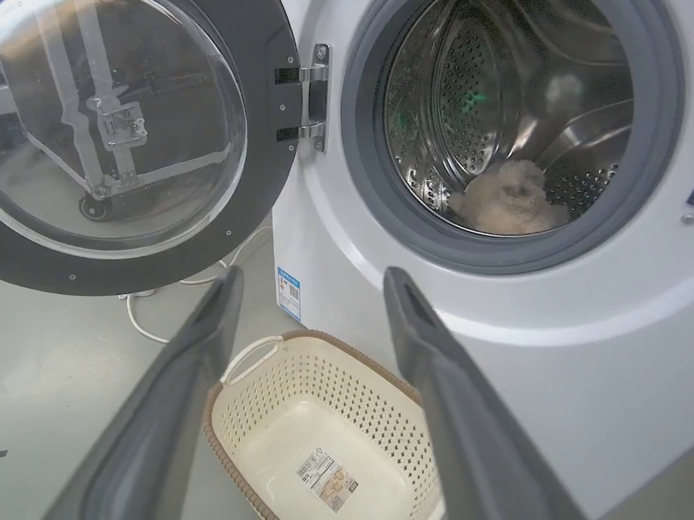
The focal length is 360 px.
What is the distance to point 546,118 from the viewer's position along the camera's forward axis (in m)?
0.664

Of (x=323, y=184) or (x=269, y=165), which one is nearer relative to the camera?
(x=269, y=165)

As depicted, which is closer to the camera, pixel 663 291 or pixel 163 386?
pixel 163 386

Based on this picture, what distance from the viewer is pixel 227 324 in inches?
3.48

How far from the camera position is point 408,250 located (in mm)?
502

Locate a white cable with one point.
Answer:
(139, 325)

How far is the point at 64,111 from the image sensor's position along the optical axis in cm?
29.4

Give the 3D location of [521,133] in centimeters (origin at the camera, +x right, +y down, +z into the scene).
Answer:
(32.8, -24.0, 70.1)

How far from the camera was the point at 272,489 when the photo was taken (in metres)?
0.508

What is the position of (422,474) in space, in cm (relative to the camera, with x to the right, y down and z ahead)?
(10.4, 29.7, 50.0)

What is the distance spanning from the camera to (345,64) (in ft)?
1.475

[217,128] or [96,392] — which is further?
[96,392]

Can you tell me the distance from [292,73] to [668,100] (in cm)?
36.9

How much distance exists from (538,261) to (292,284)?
17.50 inches

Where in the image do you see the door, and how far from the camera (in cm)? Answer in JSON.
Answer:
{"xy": [269, 181], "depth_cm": 49.4}

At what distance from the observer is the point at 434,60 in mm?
706

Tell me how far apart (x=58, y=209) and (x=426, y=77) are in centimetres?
67.0

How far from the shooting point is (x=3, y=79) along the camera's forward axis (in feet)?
0.878

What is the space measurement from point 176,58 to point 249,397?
464 mm
